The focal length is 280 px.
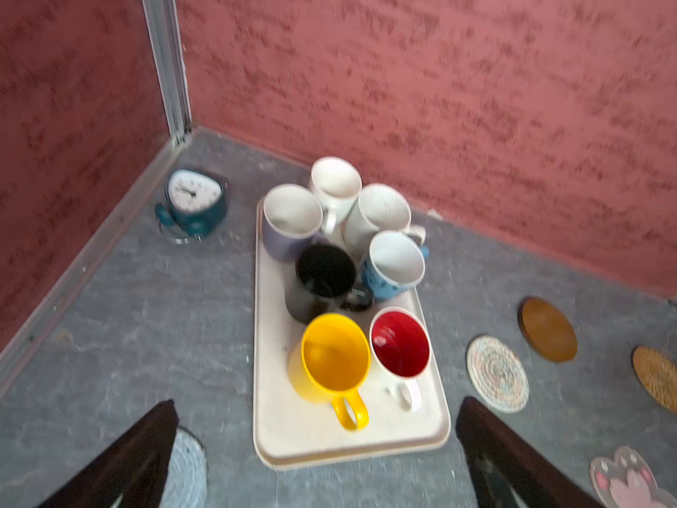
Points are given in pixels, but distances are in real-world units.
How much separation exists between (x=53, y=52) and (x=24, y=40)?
0.107 feet

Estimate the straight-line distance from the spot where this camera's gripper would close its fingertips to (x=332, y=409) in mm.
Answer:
319

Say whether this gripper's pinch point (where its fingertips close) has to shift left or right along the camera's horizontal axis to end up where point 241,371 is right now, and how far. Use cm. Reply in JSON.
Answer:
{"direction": "left", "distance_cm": 12.1}

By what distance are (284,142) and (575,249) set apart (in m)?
0.672

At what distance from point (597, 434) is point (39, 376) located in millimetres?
781

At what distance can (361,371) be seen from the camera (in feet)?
1.074

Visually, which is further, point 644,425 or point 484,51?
point 644,425

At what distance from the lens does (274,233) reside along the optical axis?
0.389 meters

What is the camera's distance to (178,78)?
19.57 inches

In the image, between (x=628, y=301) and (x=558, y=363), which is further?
(x=628, y=301)

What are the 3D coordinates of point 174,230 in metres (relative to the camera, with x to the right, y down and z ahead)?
(-0.260, -0.035, 0.431)

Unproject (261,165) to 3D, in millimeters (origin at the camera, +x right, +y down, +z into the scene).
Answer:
(-154, -164, 554)

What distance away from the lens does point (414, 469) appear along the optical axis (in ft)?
1.243

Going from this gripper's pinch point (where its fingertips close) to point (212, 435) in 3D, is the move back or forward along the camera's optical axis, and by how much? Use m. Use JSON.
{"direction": "forward", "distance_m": 0.234}

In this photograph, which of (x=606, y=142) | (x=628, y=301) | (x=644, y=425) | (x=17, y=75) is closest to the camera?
(x=17, y=75)

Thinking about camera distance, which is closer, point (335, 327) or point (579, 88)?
point (335, 327)

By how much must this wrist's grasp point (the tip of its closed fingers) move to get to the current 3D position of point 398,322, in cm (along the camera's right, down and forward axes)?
(8.8, 3.7, 30.6)

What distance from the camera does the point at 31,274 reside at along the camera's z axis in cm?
34.5

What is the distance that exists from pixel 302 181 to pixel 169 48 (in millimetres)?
299

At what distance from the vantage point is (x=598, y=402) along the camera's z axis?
1.698ft

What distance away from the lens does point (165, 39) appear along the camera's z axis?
1.436 ft

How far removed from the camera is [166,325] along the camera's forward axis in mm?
367

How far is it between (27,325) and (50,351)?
8.7 centimetres

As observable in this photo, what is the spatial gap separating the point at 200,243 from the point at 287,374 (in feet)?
0.755

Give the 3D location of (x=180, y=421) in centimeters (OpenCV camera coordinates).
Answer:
(-18.6, 18.4, 32.4)

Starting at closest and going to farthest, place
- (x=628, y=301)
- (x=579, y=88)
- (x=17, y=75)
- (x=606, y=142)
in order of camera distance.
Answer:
(x=17, y=75), (x=579, y=88), (x=606, y=142), (x=628, y=301)

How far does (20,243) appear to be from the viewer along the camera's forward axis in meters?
0.316
